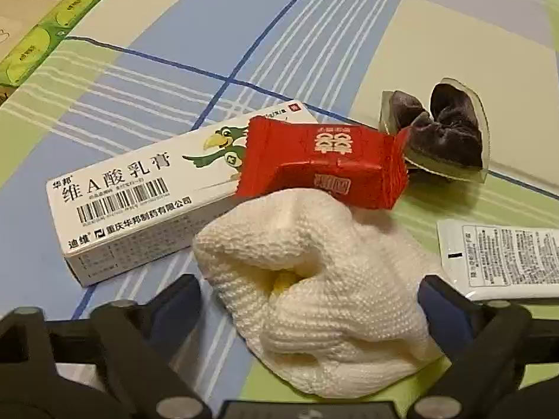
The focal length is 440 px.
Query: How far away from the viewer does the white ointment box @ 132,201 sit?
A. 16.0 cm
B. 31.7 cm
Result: A. 16.0 cm
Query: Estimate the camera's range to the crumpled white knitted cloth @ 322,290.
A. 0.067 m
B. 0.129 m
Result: B. 0.129 m
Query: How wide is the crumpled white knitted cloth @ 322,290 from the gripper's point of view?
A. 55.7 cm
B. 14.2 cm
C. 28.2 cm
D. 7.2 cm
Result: D. 7.2 cm
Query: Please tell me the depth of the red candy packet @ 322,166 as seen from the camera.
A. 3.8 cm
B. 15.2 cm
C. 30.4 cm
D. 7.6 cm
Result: B. 15.2 cm
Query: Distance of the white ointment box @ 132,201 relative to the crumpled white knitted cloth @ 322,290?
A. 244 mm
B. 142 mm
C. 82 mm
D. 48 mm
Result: C. 82 mm
